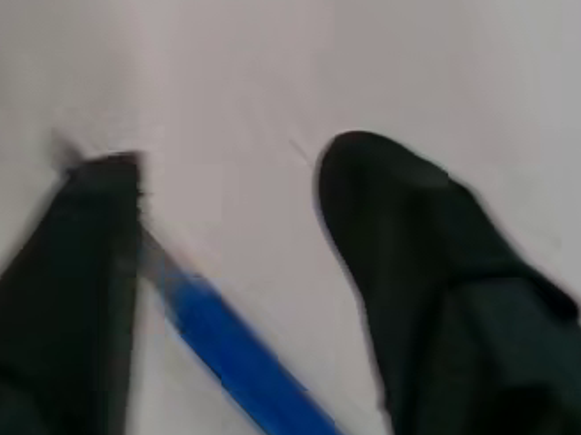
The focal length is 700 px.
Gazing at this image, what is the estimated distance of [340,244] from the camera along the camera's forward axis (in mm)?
98

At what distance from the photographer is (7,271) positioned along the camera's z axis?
0.219 ft

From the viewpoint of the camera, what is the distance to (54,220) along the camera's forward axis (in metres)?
0.073

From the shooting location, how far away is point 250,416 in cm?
15.4

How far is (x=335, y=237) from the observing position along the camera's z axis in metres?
0.100

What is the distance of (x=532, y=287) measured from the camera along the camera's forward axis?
2.77 inches

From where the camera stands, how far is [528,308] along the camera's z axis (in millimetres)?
68
